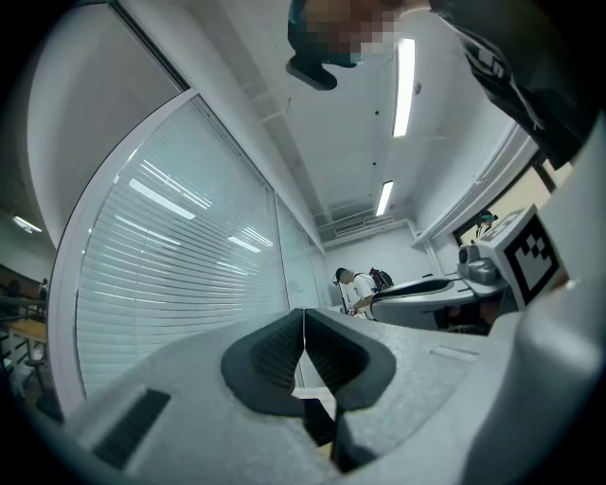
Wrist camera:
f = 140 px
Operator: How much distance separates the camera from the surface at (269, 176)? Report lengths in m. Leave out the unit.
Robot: 1.41
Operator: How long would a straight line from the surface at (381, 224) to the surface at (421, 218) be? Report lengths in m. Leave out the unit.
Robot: 1.24
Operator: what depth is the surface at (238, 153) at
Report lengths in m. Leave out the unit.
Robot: 0.94
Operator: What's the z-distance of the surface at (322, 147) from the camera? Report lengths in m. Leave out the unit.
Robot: 2.10
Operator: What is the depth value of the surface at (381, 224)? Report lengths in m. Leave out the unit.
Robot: 3.87
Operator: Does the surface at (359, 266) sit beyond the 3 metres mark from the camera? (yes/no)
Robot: Yes.
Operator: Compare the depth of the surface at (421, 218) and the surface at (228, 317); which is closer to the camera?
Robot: surface at (228, 317)
